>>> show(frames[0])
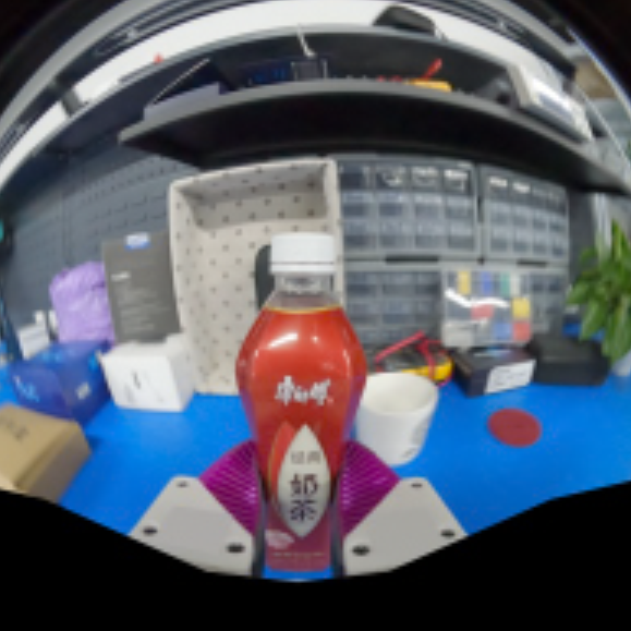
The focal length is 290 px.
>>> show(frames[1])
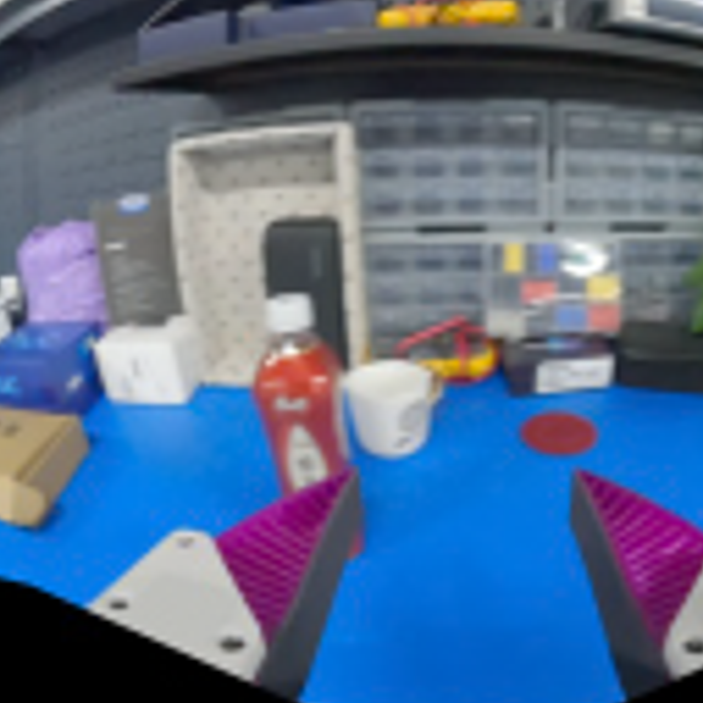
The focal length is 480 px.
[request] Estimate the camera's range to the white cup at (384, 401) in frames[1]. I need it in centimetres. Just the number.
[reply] 47.7
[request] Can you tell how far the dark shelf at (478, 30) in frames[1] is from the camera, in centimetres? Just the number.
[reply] 43.5
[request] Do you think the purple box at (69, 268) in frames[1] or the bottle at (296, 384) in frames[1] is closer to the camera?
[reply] bottle
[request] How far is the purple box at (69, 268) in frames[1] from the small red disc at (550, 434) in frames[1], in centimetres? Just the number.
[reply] 77.6
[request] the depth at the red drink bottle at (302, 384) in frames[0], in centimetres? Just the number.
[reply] 9.2
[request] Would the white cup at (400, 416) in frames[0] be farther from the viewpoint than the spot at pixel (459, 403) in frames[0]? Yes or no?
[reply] No.
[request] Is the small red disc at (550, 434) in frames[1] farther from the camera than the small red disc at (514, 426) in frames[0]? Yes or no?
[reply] Yes.
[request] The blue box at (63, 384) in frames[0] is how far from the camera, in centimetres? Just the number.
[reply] 30.2
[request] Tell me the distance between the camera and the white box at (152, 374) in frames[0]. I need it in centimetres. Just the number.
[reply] 38.6
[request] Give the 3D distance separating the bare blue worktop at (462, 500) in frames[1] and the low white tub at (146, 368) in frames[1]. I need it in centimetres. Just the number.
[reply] 47.1
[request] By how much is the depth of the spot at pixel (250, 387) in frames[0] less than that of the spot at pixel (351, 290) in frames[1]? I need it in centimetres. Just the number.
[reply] 53.1
